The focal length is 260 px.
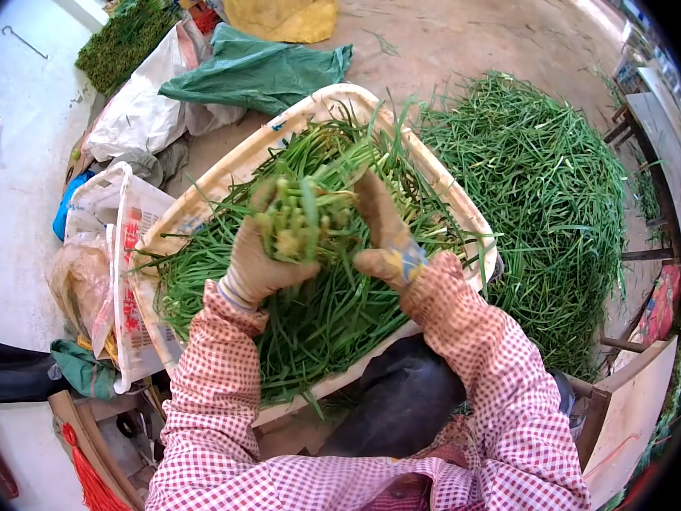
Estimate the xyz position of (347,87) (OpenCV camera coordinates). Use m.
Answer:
(0.021, -0.340, 0.452)

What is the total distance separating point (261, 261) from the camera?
26.0 cm

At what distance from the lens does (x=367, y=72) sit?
85.1 centimetres

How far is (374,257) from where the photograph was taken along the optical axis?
0.243m

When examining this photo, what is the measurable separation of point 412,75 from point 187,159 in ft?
3.255

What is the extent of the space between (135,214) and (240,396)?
639mm

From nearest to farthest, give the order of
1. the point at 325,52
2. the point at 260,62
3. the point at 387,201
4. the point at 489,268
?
the point at 387,201 → the point at 489,268 → the point at 260,62 → the point at 325,52

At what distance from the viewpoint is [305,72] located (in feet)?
2.625

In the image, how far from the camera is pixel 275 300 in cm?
32.3

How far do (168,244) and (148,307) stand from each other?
0.161 m

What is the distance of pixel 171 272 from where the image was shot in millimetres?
552

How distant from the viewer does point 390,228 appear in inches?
11.40

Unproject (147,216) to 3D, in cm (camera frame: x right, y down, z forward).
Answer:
(-59.2, -11.7, 63.7)

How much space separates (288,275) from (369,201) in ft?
0.428

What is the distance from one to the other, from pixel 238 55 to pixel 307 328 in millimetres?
985

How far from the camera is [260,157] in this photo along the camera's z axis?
0.516m

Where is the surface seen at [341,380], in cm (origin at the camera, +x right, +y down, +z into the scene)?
(0.4, 20.1, 38.7)

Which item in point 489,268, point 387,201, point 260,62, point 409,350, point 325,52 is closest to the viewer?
point 387,201

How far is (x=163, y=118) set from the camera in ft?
2.630

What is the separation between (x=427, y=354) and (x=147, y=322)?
1.855 ft

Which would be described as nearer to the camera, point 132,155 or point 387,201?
point 387,201

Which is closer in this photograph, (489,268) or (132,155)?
(489,268)
